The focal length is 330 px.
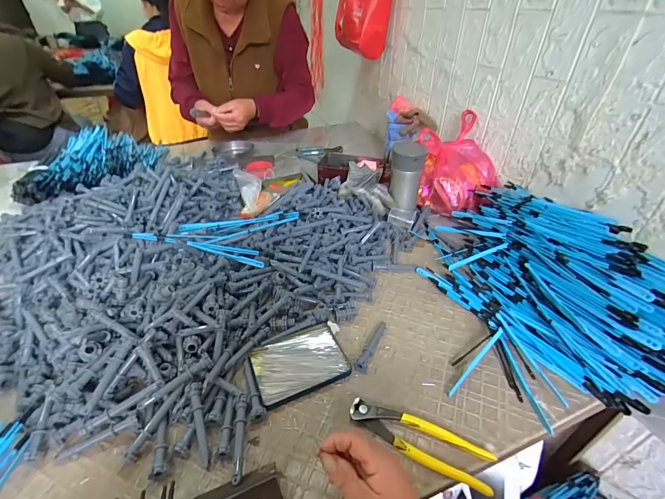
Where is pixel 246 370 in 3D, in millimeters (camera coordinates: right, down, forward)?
(-121, 171, 462)

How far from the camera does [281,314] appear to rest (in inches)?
20.58

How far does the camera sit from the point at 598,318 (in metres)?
0.443

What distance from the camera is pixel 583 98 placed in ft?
1.826

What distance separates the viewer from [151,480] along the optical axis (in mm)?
357

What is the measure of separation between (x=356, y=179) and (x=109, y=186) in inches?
22.97

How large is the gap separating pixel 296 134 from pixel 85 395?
1.247 meters

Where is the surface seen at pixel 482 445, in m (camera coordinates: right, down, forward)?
(0.178, 0.232, 0.386)

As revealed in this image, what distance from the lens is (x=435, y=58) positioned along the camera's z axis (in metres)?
0.859

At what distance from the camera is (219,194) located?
2.549 ft

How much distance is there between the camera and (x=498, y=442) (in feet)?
1.268

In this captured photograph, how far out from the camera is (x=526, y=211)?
0.611 m

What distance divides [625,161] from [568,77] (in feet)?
0.581

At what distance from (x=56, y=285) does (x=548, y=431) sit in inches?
29.66

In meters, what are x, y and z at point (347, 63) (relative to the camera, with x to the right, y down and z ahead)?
(0.067, -0.838, 1.472)

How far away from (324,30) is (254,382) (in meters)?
1.560

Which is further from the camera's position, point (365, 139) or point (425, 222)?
point (365, 139)

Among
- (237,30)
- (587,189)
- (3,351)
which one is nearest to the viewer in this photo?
(3,351)

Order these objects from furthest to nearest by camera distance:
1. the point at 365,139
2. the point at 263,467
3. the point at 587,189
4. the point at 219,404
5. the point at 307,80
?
1. the point at 365,139
2. the point at 307,80
3. the point at 587,189
4. the point at 219,404
5. the point at 263,467

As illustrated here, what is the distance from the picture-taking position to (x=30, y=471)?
14.53 inches

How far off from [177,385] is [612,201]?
2.411 feet

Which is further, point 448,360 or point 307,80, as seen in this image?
point 307,80

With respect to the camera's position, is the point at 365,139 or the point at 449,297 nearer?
the point at 449,297
